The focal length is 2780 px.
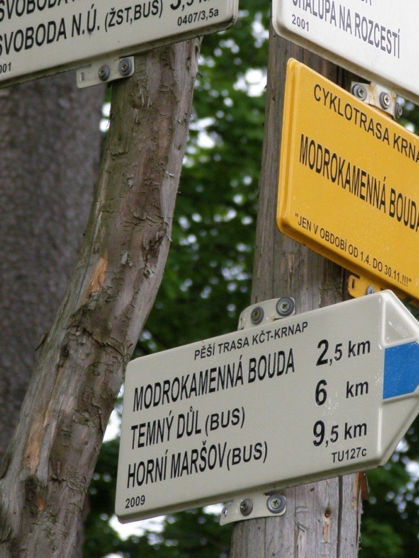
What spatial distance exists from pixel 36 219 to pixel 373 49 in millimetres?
6989

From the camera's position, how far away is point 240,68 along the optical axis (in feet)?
75.6

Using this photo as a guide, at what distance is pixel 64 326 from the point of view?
6.60m

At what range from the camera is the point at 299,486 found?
5.44 metres

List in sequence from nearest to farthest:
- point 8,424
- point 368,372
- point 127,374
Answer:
point 368,372
point 127,374
point 8,424

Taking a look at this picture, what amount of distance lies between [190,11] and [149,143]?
0.74 m

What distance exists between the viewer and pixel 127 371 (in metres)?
5.82

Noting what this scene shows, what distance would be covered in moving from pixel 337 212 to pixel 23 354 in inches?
276

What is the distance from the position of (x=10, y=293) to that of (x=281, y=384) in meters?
7.34

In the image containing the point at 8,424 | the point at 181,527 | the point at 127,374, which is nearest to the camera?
the point at 127,374

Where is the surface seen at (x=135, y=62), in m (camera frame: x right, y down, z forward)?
(-0.18, -0.53, 6.74)

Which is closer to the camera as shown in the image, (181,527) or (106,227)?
(106,227)

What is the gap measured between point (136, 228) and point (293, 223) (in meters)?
1.55

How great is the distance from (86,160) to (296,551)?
8072 mm

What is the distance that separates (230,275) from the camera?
22.7m

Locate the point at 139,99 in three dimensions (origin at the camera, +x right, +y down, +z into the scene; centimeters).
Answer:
(-17, -44, 678)

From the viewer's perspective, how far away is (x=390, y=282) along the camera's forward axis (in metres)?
5.60

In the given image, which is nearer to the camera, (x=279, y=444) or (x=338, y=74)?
(x=279, y=444)

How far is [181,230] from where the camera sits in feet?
73.2

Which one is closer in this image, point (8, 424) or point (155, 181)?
point (155, 181)

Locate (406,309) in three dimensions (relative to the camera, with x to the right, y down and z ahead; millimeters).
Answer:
(350, 54, 4928)

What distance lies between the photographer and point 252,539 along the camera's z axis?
5454mm

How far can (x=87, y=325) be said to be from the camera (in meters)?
6.55
